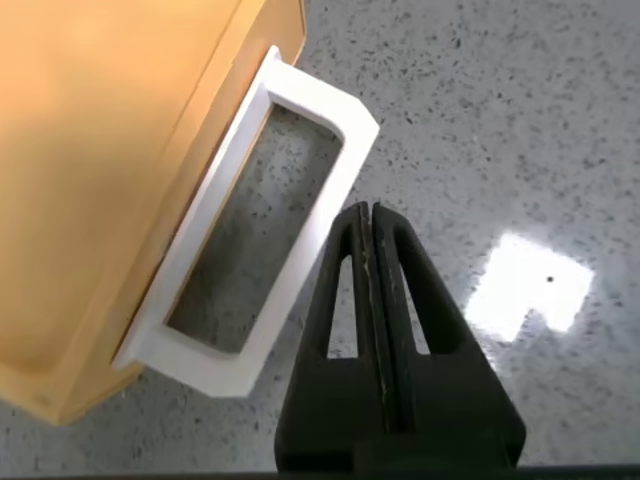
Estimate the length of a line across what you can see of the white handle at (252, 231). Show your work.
Real size ≈ 14.3 cm
Opposite edges: (179, 380), (326, 84)
Size in the image = √((326 - 179)² + (380 - 84)²) = 330 px
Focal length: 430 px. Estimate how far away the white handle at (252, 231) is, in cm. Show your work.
Depth = focal length · real size / size in the image = 430 · 14.3 / 330 = 18.6 cm
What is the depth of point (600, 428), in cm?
22.4
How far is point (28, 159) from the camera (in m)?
0.157
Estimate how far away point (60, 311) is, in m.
0.155
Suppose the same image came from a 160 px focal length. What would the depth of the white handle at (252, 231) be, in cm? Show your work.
Depth = focal length · real size / size in the image = 160 · 14.3 / 330 = 6.9 cm
